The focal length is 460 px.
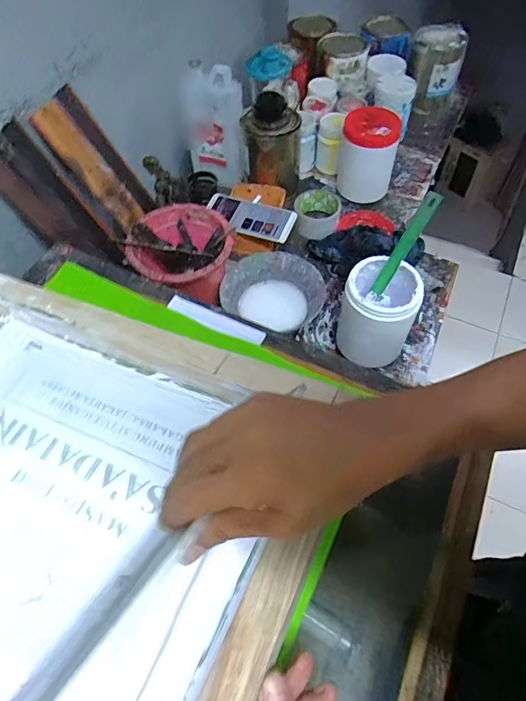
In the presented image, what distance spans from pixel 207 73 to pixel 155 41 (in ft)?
0.304

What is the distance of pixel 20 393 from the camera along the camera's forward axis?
0.474 meters

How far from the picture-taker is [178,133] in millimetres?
863

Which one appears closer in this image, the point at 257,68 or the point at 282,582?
the point at 282,582

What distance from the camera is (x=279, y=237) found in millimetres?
758

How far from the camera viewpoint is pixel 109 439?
1.411 ft

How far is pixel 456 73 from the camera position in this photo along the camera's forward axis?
949 millimetres

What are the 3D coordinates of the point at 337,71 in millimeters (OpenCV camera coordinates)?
(157, -586, 953)

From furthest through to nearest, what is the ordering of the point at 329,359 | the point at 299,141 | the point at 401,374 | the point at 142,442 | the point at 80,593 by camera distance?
the point at 299,141 > the point at 401,374 > the point at 329,359 > the point at 142,442 > the point at 80,593

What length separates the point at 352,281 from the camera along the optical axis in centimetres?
59.7

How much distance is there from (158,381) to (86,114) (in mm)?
469

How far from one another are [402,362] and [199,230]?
37.7cm

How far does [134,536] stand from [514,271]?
6.170 ft

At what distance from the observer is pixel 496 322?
1710 millimetres

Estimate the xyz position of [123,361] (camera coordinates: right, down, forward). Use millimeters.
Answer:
(-145, 12, 481)

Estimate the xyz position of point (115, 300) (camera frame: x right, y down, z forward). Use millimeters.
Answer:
(-183, -62, 573)

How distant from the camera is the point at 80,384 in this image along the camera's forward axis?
47.4 cm

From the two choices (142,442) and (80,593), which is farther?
(142,442)

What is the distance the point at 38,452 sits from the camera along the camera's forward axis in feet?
1.414

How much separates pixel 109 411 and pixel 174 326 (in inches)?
5.88

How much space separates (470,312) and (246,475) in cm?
169.1

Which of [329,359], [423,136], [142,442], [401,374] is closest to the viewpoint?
[142,442]

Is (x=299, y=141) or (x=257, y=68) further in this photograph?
(x=299, y=141)
